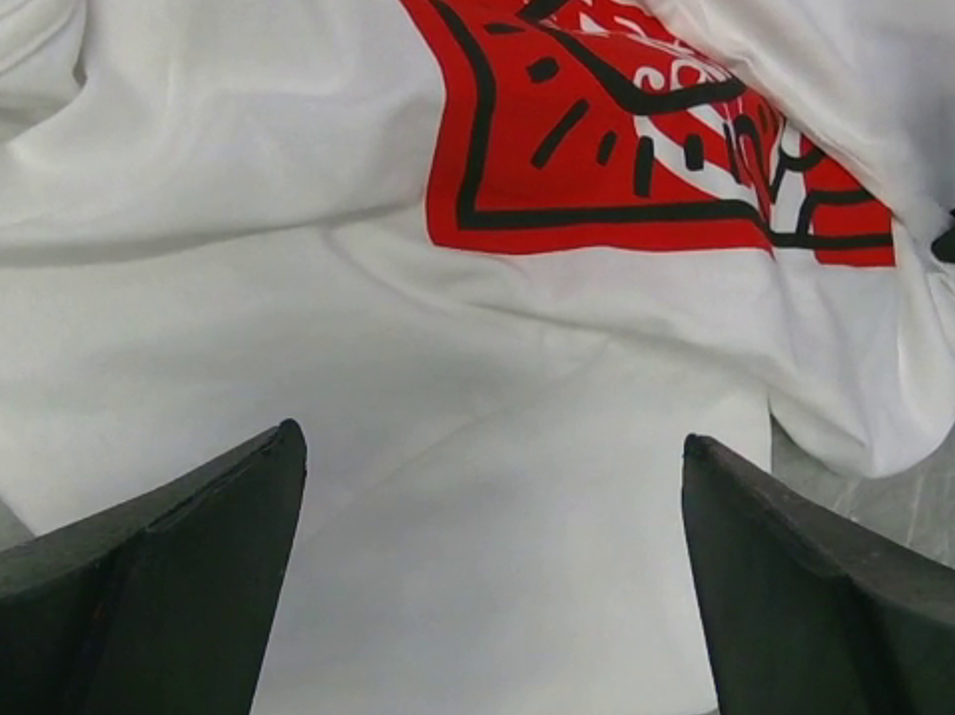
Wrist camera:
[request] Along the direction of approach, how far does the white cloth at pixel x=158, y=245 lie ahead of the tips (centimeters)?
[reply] Roughly 8.3 cm.
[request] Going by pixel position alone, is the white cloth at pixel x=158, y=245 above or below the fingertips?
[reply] Above.
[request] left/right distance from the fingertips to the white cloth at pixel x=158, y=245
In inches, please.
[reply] 3.9 in to the left.
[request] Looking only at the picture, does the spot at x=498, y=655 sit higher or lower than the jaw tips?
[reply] Lower.
